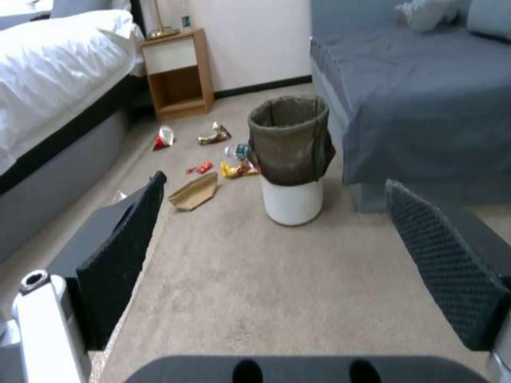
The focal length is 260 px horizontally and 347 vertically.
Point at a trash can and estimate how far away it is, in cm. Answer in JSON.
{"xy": [291, 148], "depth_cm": 71.4}
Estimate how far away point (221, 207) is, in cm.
95.9
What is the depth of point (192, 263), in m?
0.77
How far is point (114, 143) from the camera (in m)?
1.50
